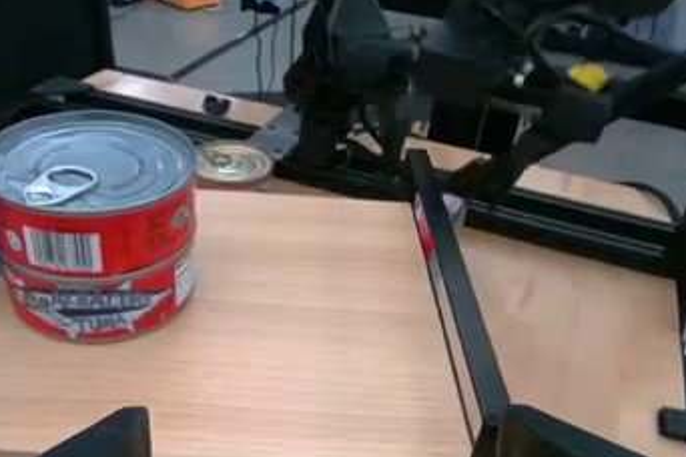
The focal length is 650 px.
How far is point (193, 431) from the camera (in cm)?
23.9
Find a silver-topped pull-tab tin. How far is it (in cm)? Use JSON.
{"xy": [65, 181], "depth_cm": 25.2}
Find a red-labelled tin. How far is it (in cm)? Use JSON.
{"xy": [105, 309], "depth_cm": 26.0}
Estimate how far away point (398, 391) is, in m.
0.259
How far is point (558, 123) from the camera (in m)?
0.428
